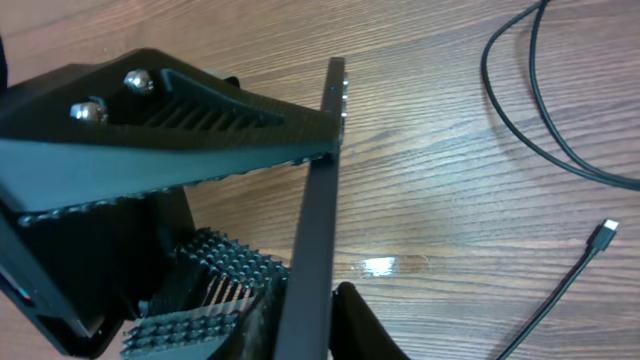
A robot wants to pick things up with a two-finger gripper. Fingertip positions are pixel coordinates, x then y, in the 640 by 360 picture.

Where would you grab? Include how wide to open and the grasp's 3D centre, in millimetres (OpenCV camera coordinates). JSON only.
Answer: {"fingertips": [[513, 76], [545, 71]], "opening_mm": 26, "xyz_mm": [200, -99, 303]}

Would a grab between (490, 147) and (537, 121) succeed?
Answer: Yes

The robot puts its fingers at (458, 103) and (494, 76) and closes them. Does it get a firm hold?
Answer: No

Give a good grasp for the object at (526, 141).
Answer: [[498, 146], [534, 132]]

